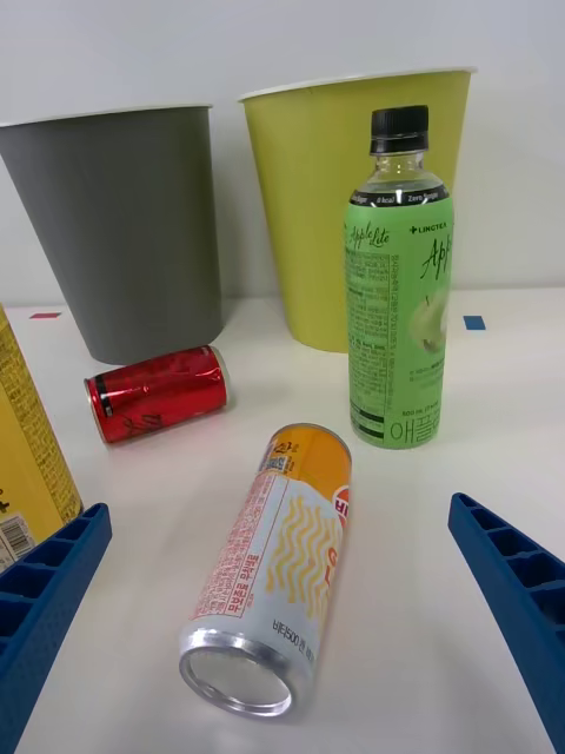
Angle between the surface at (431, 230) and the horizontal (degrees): 86
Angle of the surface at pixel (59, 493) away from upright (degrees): 2
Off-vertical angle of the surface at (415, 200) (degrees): 31
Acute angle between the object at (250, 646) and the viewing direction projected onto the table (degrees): 19
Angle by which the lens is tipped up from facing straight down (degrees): 61
